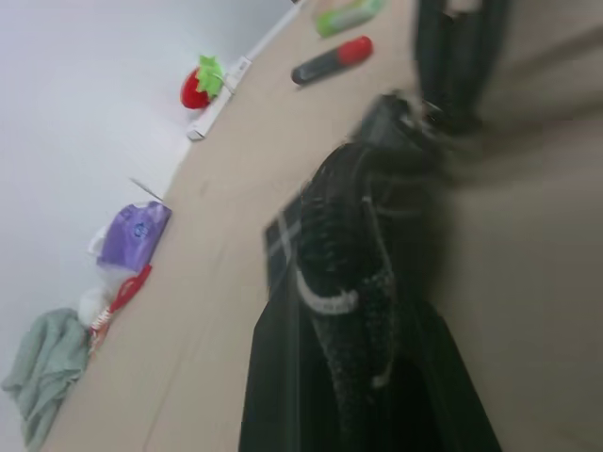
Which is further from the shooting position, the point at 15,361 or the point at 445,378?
the point at 15,361

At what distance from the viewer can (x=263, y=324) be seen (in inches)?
2.69

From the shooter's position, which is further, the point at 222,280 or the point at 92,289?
the point at 92,289

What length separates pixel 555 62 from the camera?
0.146 meters

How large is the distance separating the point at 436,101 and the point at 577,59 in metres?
0.060

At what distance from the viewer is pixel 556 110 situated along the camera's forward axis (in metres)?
0.134

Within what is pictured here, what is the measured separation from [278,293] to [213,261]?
0.897ft

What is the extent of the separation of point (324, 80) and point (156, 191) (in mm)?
453

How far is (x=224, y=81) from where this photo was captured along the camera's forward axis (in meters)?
0.708

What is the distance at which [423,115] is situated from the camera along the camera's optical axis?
13.6 centimetres

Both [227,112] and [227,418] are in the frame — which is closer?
[227,418]

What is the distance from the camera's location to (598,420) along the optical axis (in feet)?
0.265

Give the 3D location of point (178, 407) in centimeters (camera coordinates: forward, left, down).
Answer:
(24.1, 8.0, 11.8)

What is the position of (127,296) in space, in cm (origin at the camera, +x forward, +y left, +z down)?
(48.5, 22.7, 9.0)

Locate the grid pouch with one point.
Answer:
[351, 235]

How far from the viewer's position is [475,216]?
0.442ft

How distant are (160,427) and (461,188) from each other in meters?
0.239

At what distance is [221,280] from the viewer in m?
0.294
